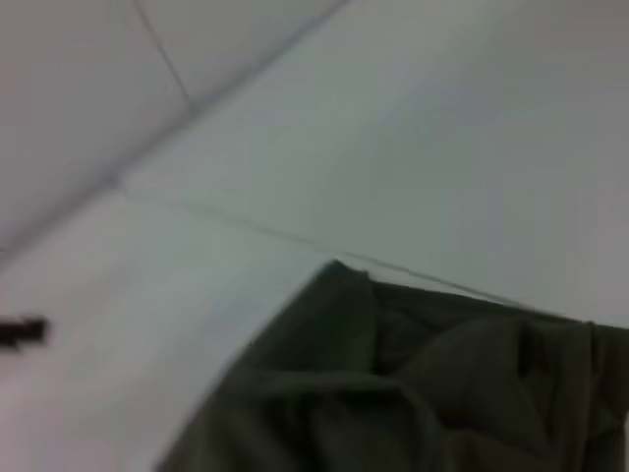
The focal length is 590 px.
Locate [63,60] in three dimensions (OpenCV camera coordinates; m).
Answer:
(-0.340, -0.235, 0.795)

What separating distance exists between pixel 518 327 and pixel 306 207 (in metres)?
0.29

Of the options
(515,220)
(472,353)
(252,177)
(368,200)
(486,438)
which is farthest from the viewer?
(252,177)

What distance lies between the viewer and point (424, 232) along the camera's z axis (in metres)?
0.55

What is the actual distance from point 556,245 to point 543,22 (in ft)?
1.41

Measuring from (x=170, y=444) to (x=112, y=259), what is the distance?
310mm

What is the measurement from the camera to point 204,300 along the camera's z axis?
57.7cm

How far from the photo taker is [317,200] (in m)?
0.65

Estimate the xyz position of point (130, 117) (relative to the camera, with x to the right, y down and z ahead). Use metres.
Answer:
(-0.280, -0.177, 0.881)

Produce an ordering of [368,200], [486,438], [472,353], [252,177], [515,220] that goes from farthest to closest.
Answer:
[252,177]
[368,200]
[515,220]
[472,353]
[486,438]

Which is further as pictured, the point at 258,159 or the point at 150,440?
the point at 258,159

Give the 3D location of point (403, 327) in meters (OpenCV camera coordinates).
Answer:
(0.065, 0.071, 0.467)

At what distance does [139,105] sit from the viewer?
887mm

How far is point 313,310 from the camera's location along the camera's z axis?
20.17 inches

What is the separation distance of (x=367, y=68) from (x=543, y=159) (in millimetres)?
379

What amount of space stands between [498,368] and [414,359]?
0.06 m

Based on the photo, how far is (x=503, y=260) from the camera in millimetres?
488

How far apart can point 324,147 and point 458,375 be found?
393 millimetres

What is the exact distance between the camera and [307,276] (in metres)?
0.56

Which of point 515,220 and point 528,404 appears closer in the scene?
point 528,404

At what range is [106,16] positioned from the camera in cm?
82.0

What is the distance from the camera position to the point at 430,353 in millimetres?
440
